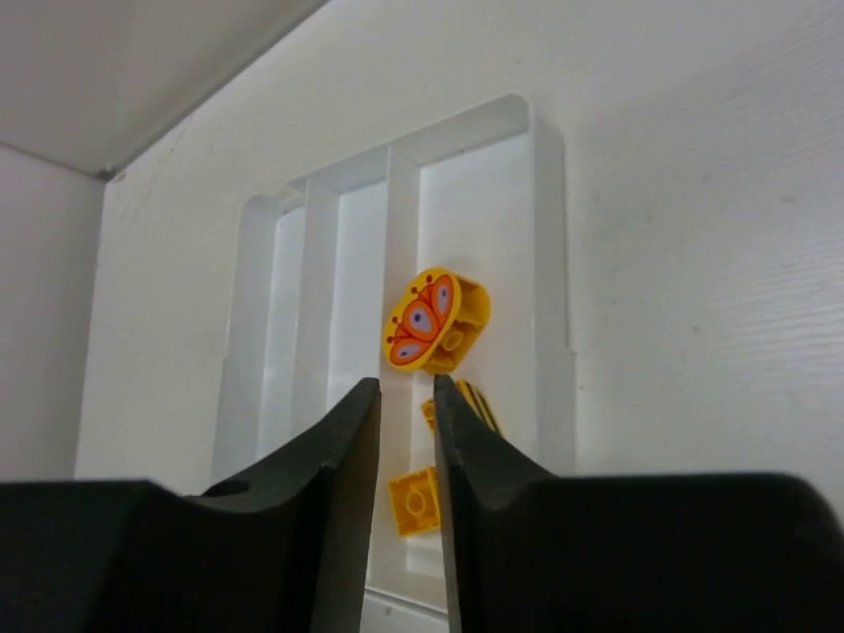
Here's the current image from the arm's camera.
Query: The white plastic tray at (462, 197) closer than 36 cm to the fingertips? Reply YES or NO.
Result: YES.
